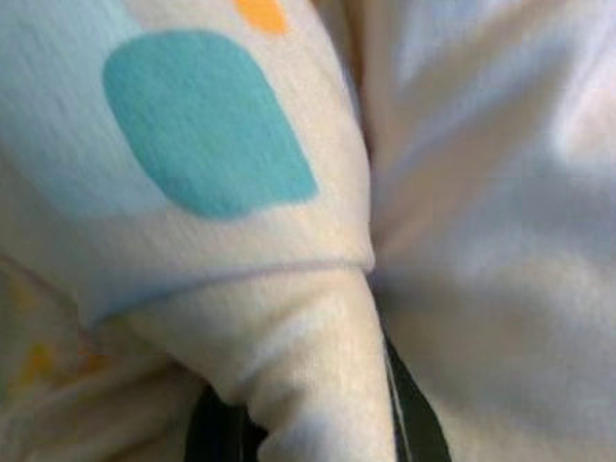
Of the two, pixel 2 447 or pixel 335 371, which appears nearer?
pixel 335 371

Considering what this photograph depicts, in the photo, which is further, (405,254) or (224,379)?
(405,254)

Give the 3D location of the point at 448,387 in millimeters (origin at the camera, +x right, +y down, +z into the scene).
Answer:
(20, 23, 84)

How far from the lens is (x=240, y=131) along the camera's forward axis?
61 mm

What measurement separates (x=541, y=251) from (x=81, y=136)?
0.062m

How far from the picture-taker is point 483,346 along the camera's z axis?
8.3 centimetres

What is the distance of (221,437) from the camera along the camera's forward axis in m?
0.064

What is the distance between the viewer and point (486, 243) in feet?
0.272

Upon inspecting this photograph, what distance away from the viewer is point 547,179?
81 millimetres

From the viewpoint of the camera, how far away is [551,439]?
0.256 feet

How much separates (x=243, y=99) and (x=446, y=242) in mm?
38

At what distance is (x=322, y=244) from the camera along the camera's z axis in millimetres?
65

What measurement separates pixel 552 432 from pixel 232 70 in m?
0.063

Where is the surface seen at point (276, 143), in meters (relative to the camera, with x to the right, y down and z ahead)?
(-0.004, -0.010, 0.064)

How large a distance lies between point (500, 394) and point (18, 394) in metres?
0.078

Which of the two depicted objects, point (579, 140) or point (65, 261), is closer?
point (65, 261)

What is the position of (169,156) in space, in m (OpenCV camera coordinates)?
(-0.014, -0.008, 0.058)

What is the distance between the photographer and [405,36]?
79mm

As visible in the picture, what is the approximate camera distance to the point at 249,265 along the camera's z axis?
2.31 inches
